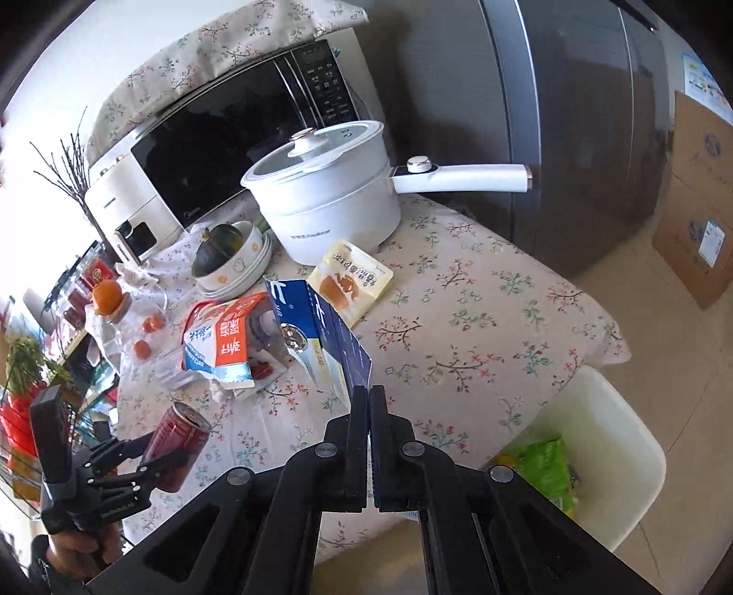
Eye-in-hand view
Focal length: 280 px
> Estimate the camera's range to the microwave at [238, 124]. Report lengths in millimetres. Tell me briefly.
411 millimeters from the camera.
> What's the length of the vector from the green wrapper at [543, 465] to point [352, 262] (millimetres)? Tell me briefly.
About 458 millimeters, straight-line.
> Ranking point [451, 552] and point [179, 500] by distance from the camera, which comes out farther? Tell me briefly.
Point [179, 500], it's more distant.
